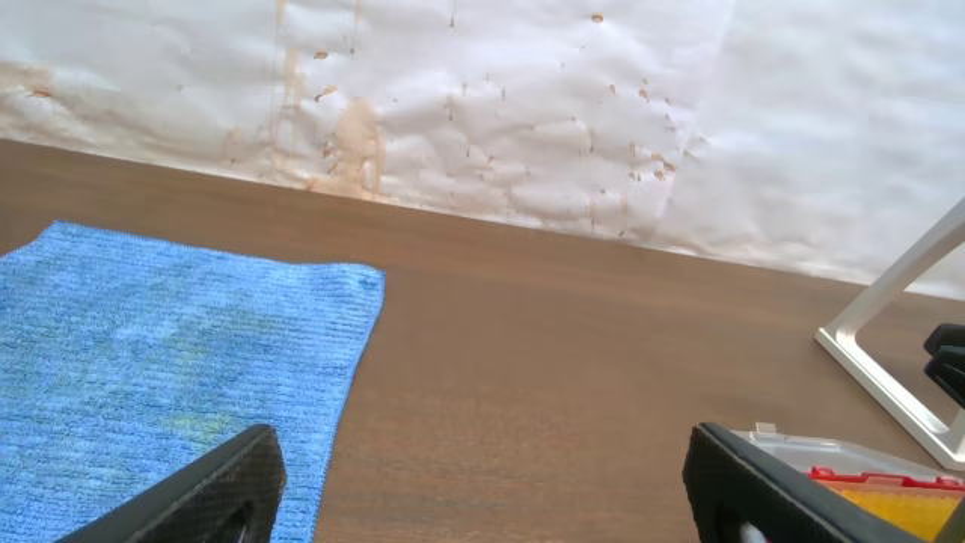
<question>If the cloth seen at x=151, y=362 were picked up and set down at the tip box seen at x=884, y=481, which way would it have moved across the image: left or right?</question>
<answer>right</answer>
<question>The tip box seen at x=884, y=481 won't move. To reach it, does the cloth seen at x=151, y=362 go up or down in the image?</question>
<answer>down</answer>
